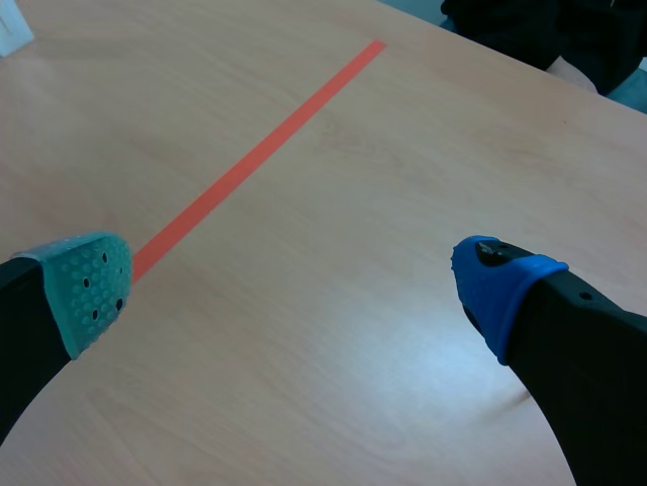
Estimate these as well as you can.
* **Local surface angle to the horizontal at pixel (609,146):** 0 degrees
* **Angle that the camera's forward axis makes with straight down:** 31 degrees
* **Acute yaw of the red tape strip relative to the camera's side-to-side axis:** 56 degrees
